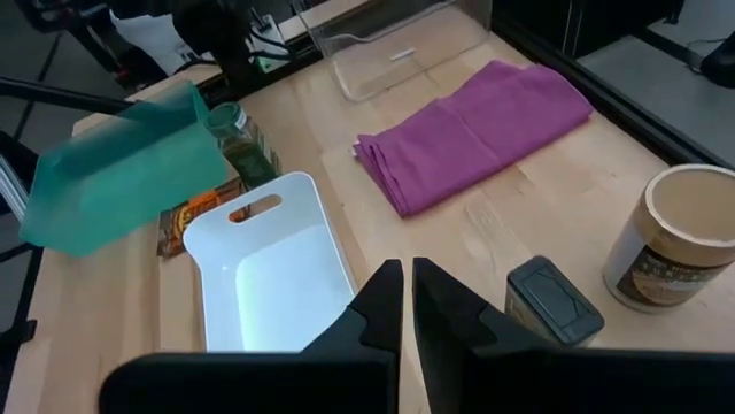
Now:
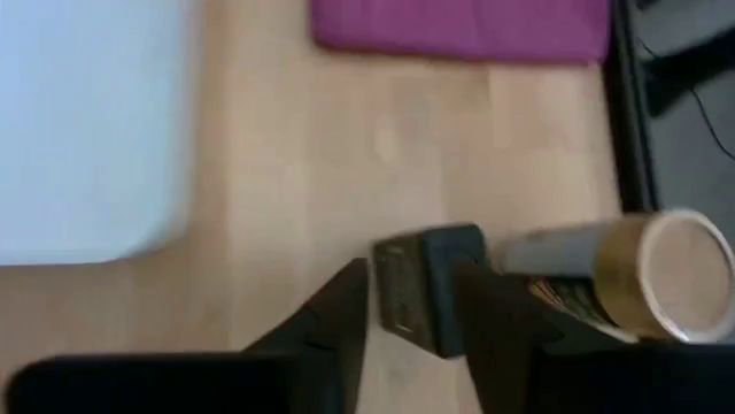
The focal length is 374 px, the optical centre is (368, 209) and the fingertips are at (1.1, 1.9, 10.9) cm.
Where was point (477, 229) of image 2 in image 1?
[540, 257]
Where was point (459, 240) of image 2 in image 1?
[532, 269]
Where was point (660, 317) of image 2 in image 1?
[698, 241]
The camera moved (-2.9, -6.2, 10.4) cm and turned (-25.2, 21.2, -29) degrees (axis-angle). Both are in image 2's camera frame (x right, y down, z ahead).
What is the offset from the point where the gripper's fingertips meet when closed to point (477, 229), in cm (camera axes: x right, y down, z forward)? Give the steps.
In image 1: (540, 257)
Lens distortion: small
Without the rotation = (540, 257) rotated by (25.2, -21.2, 29) degrees = (394, 136)
Parallax in y = 136 - 229 = -93 px
Pixels from centre = 136 - 209 = -73 px
Depth = (focal length * move down - pixels from centre * move ahead) / parallax = (374 * (-6.2) - (-73) * 10.4) / (-93) = (-2318.8 - (-759.2)) / (-93) = -1559.6 / (-93) = 16.8 cm
Right of the camera = (x - centre x) * depth / focal length = (477 - 368) * 16.8 / 374 = 4.9 cm
Down from the camera = (y - centre y) * depth / focal length = (229 - 209) * 16.8 / 374 = 0.9 cm
From the fingertips = (right, down, depth) - fingertips = (4.9, 0.9, 16.8) - (1.1, 1.9, 10.9) = (3.8, -1.0, 5.9) cm
Would the fingertips close on that exact spot? no
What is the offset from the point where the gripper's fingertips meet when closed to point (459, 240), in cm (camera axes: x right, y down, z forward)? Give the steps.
In image 1: (532, 269)
Lens distortion: small
Without the rotation = (532, 269) rotated by (25.2, -21.2, 29) degrees = (382, 142)
Parallax in y = 142 - 240 = -98 px
Pixels from centre = 142 - 209 = -67 px
Depth = (focal length * move down - pixels from centre * move ahead) / parallax = (374 * (-6.2) - (-67) * 10.4) / (-98) = (-2318.8 - (-696.8)) / (-98) = -1622 / (-98) = 16.6 cm
Right of the camera = (x - centre x) * depth / focal length = (459 - 368) * 16.6 / 374 = 4.0 cm
Down from the camera = (y - centre y) * depth / focal length = (240 - 209) * 16.6 / 374 = 1.4 cm
From the fingertips = (right, down, depth) - fingertips = (4.0, 1.4, 16.6) - (1.1, 1.9, 10.9) = (2.9, -0.5, 5.7) cm
Would the fingertips close on that exact spot? no
